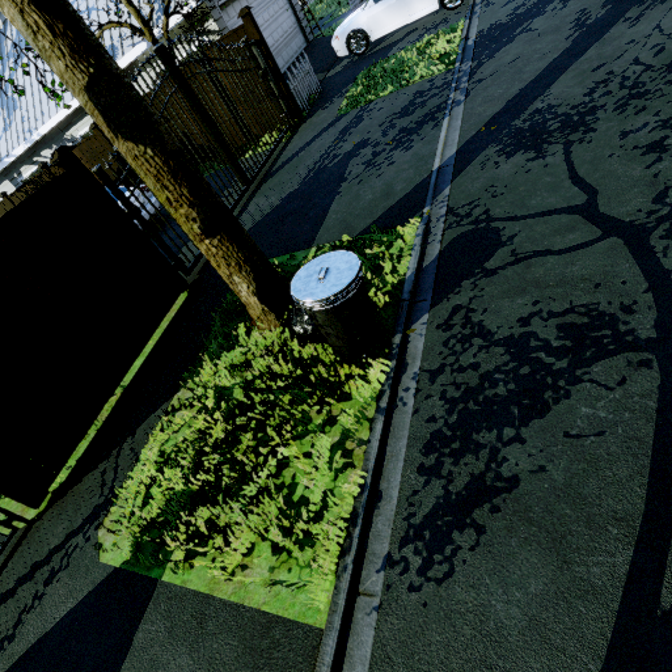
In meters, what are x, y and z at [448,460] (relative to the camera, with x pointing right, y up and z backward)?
(0.81, -0.92, -3.07)

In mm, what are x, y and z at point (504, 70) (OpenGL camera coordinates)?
(2818, 4456, -7571)

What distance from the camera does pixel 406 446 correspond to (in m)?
3.33

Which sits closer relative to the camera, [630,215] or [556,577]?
[556,577]

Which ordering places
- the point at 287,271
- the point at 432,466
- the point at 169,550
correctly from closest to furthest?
1. the point at 432,466
2. the point at 169,550
3. the point at 287,271

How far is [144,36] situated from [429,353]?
11.2 metres

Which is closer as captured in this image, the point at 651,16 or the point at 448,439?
the point at 448,439

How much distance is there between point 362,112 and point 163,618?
9773 mm

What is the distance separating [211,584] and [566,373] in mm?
3119

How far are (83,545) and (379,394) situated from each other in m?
3.36

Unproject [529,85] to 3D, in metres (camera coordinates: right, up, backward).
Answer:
(2.86, 3.70, -6.69)

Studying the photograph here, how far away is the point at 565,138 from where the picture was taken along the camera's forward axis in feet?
17.3

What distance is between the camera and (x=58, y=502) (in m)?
4.67

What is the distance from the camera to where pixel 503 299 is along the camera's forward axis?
12.9 ft

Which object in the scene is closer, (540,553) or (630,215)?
(540,553)

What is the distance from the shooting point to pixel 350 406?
385cm

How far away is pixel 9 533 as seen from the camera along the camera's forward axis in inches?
176

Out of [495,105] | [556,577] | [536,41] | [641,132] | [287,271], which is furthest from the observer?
[536,41]

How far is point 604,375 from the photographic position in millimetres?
3009

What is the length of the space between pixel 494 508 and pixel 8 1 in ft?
16.3

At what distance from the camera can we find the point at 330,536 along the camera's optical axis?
2892 millimetres

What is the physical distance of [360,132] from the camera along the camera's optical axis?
864cm

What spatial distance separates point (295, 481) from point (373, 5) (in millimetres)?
13817
